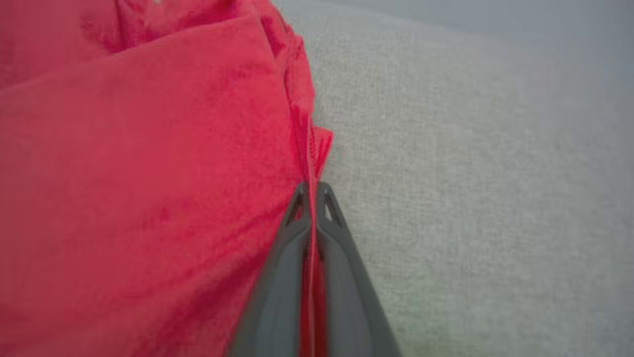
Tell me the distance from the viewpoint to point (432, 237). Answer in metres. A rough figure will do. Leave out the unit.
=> 0.12
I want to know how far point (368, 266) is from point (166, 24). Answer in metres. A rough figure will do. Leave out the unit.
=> 0.19
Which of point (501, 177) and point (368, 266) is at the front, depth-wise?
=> point (368, 266)
